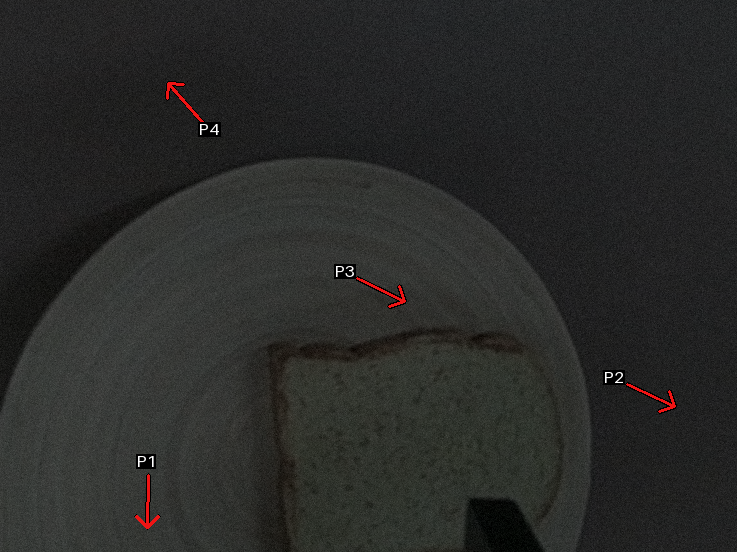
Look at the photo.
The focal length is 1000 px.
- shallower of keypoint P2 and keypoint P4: keypoint P4
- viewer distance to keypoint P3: 20.0 in
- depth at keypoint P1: 18.6 in
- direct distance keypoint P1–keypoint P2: 12.6 in
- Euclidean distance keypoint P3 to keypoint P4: 6.3 in
